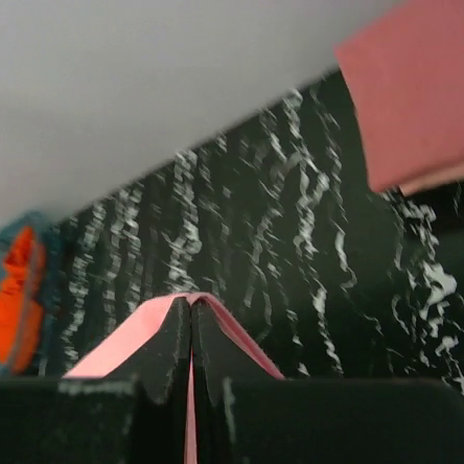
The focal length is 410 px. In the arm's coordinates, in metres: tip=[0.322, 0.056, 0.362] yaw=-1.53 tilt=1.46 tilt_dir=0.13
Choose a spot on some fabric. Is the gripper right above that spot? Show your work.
Fabric: at (434, 73)
Spot straight below the gripper: (425, 428)
Gap right in the image ≈ 0.118 m
Gap up in the image ≈ 0.295 m
Image right, in the arm's axes = (cos(yaw), sin(yaw)) = (cos(-1.53), sin(-1.53)) = (0.041, -0.999)
Image up, in the arm's axes = (-sin(yaw), cos(yaw)) = (0.999, 0.041)
Move = gap right × image right + gap up × image up = 0.118 × (0.041, -0.999) + 0.295 × (0.999, 0.041) = (0.300, -0.106) m
Target = tip + move = (0.322, 0.056) + (0.300, -0.106) = (0.622, -0.050) m
Length of the move = √(0.300² + (-0.106)²) = 0.318 m
Lined up (within 0.02 m)? 0.318 ≥ 0.02, so no
